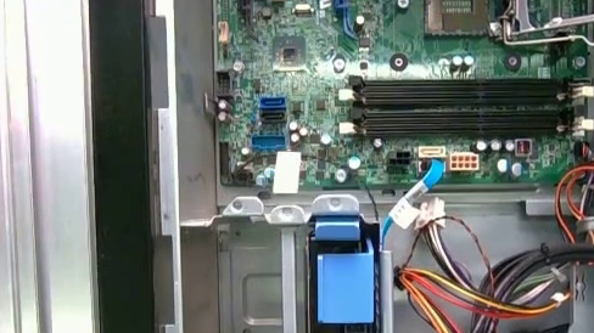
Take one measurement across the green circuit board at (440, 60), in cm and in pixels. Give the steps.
Physical size ≈ 24.5 cm
Opposite edges: (217, 60), (587, 60)
Size in pixels = 587 − 217 = 370 px
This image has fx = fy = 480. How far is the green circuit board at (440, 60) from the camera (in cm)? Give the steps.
Distance from the camera = focal length × physical size / size in pixels = 480 × 24.5 / 370 = 31.8 cm
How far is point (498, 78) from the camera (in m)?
0.315
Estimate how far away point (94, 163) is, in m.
0.164
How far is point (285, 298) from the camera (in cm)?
18.5
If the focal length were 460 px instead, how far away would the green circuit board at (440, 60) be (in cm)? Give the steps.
Distance from the camera = focal length × physical size / size in pixels = 460 × 24.5 / 370 = 30.5 cm
